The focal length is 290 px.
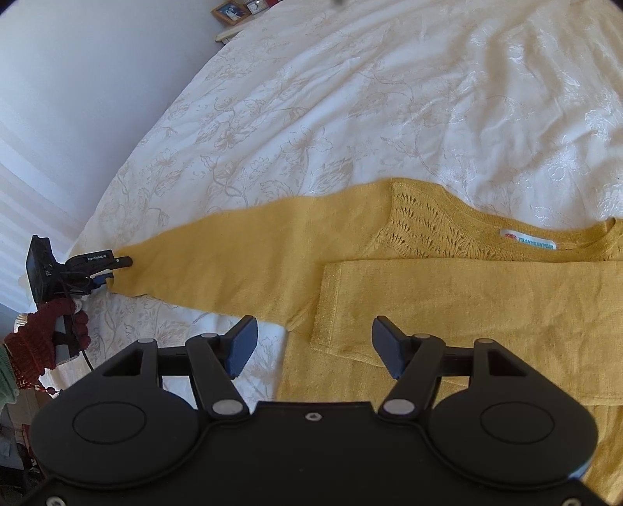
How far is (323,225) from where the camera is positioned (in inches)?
11.10

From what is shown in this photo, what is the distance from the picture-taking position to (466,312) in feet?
0.649

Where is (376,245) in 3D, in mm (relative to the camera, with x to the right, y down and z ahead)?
(53, -13, 252)

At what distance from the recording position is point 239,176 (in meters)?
0.361

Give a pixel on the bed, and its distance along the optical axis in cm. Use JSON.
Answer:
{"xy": [350, 97], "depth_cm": 34.9}

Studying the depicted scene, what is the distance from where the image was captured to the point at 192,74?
115.7cm

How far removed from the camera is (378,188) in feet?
0.896

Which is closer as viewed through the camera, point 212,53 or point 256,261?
point 256,261

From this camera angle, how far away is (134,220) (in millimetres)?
418

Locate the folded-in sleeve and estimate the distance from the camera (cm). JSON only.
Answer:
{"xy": [486, 295], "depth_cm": 19.5}

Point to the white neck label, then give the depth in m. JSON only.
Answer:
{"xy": [528, 245], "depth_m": 0.194}

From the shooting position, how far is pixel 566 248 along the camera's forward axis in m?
0.177

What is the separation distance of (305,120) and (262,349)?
0.293 metres

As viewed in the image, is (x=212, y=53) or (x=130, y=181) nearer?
(x=130, y=181)

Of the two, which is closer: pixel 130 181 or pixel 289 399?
pixel 289 399

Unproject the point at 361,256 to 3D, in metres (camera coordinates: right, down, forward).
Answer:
(0.039, -0.003, 0.254)

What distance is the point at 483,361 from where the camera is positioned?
2.92 inches

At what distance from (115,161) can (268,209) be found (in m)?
1.099

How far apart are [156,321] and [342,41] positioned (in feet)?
1.838

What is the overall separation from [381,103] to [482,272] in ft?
0.805
